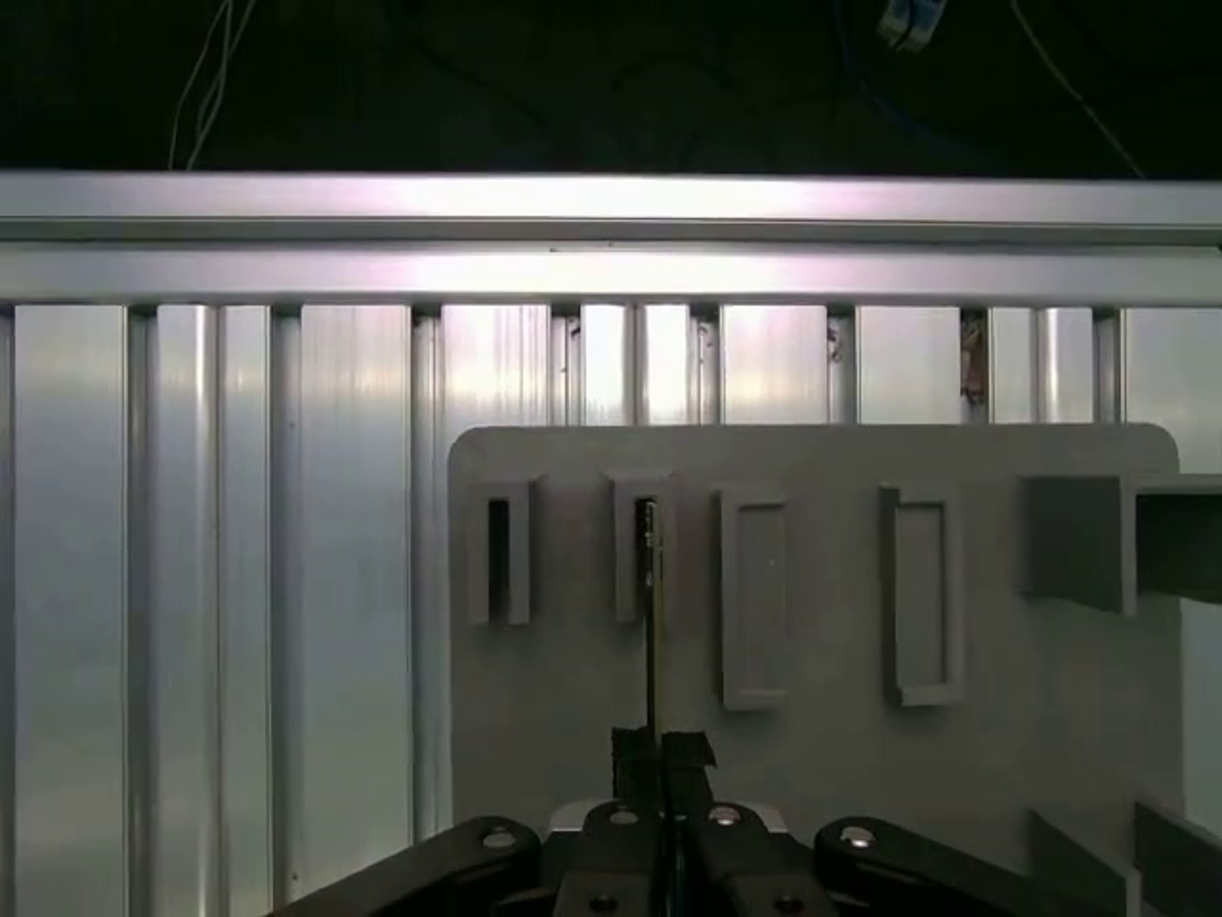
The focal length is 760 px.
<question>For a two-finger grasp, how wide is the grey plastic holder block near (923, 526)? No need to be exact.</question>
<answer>2 cm</answer>
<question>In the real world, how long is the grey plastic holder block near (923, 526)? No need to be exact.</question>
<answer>6 cm</answer>
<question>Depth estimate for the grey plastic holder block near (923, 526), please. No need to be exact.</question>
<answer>20 cm</answer>
